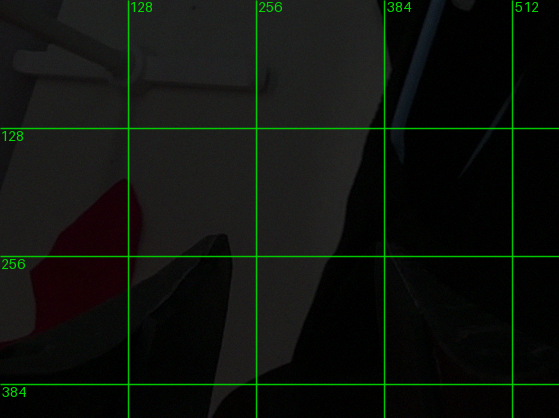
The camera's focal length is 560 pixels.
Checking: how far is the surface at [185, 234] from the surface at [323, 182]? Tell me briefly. They're about 0.166m apart.
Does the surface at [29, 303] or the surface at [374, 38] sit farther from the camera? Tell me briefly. The farther one is the surface at [29, 303].
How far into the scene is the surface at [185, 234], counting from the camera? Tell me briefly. It's roughly 0.620m from the lens.
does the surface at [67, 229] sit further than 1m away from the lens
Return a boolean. false
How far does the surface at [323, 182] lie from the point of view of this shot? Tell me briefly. Maybe 0.561m.
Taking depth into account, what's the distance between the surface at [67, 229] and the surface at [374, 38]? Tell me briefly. Best guess: 0.408m.
